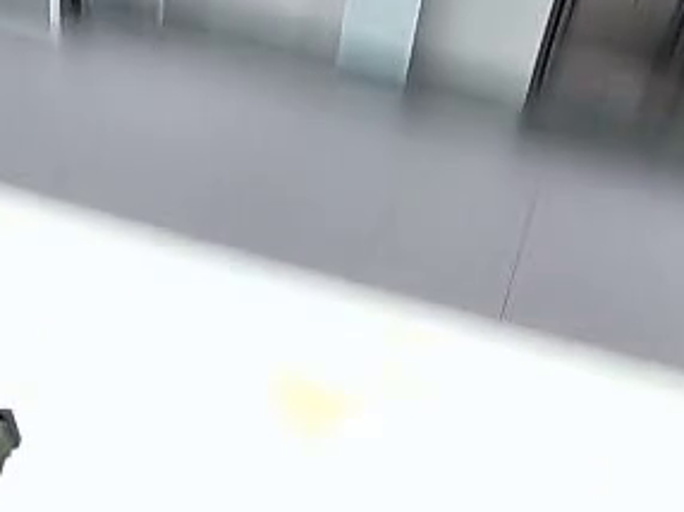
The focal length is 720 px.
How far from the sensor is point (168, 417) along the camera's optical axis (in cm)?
31.1

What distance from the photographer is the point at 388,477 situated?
29.4 cm

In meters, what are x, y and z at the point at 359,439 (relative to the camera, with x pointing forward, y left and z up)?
(0.314, -0.007, -0.081)

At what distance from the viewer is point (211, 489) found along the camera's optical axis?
27.4 centimetres

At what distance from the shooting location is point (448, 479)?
0.975ft

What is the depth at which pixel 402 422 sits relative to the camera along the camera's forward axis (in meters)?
0.331

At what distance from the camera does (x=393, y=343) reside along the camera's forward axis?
39.7 centimetres

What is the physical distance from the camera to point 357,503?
0.904ft

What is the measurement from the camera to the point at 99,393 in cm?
32.0

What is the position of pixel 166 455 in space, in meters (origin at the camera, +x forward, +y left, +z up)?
(0.288, 0.071, -0.080)

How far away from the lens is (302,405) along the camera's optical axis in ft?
1.088
